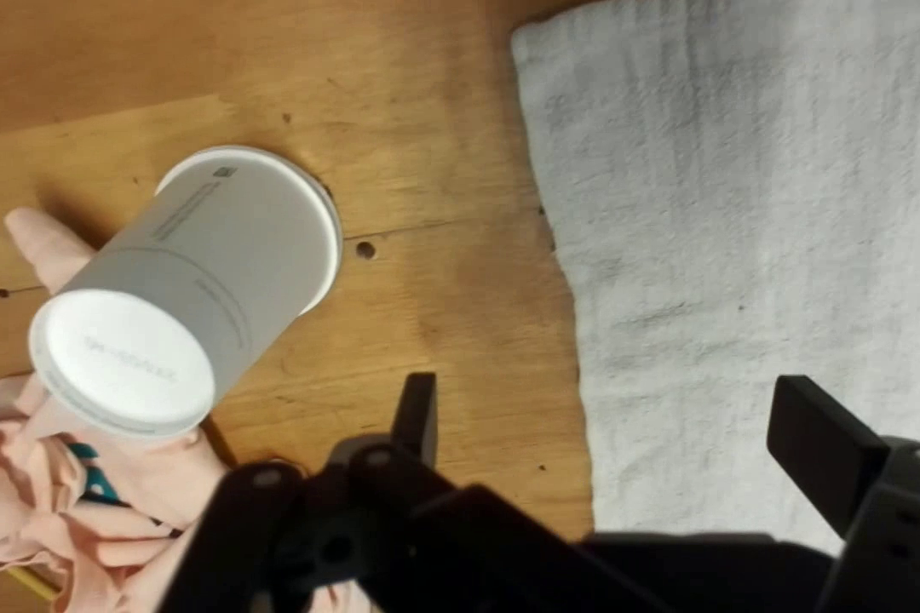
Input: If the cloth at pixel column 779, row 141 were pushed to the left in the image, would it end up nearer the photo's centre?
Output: yes
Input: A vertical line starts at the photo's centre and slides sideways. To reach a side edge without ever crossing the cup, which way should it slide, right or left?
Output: right
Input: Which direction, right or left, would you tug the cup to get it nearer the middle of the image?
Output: right
